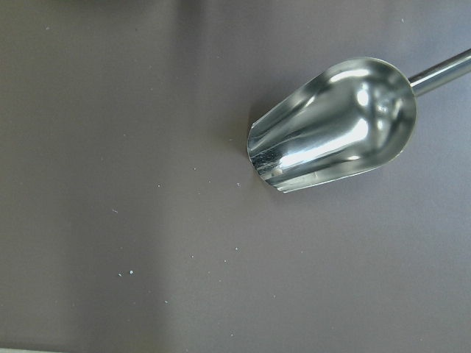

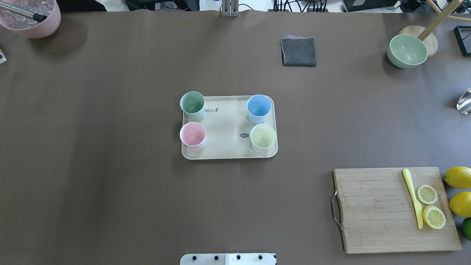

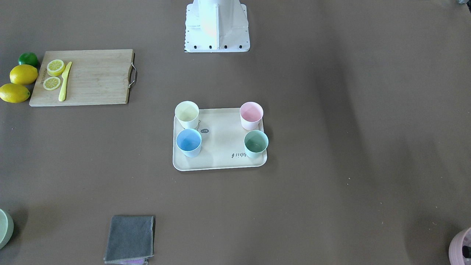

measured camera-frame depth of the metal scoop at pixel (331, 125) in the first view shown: 304 millimetres
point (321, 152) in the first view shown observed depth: 309 millimetres
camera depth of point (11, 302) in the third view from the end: 315 millimetres
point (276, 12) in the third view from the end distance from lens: 319 millimetres
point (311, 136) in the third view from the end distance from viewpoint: 306 millimetres
